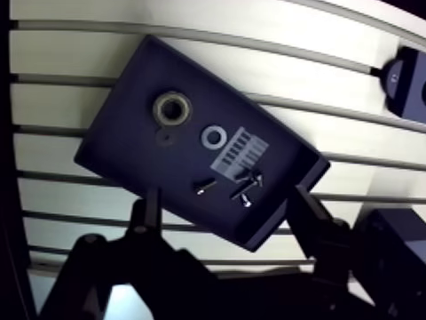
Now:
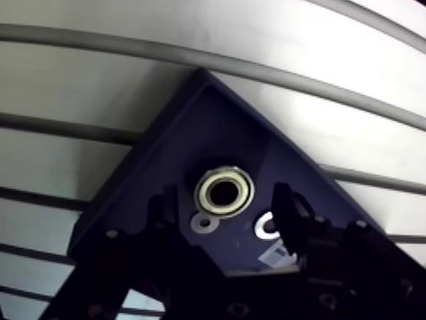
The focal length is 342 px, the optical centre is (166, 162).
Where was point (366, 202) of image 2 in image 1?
[292, 123]
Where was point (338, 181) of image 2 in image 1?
[263, 106]
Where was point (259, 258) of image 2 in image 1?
[211, 166]
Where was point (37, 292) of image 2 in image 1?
[54, 212]
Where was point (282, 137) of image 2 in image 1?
[203, 69]
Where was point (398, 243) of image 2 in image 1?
[332, 161]
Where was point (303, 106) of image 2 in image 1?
[222, 52]
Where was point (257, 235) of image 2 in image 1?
[205, 145]
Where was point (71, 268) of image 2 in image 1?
[78, 186]
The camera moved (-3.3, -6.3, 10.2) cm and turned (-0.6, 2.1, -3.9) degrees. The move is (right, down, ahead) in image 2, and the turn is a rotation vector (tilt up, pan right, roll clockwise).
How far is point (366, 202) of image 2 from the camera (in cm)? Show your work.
Same point in image 1: (292, 123)
Lens distortion: too large to triangulate
Estimated depth ≈ 21.7 cm
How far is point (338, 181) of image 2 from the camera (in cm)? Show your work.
Same point in image 1: (263, 106)
Lens distortion: too large to triangulate
Estimated depth ≈ 20.7 cm
